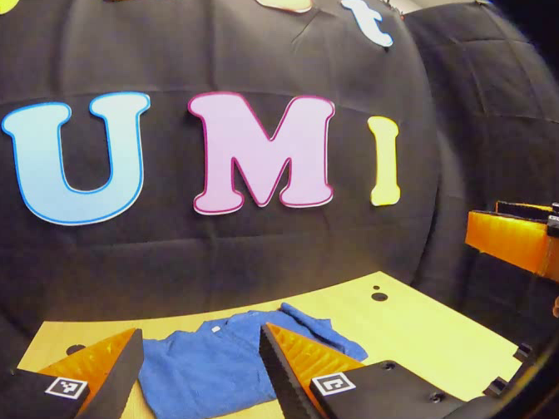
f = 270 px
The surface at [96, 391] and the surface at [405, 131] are one hundred six centimetres apart.
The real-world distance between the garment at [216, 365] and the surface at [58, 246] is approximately fifty centimetres.
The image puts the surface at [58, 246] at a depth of forty-six centimetres.
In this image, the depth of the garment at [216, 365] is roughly fifty centimetres.
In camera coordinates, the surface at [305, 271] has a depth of seventy-nine centimetres.
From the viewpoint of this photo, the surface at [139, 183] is fifty-two centimetres away.
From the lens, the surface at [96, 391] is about six centimetres away.
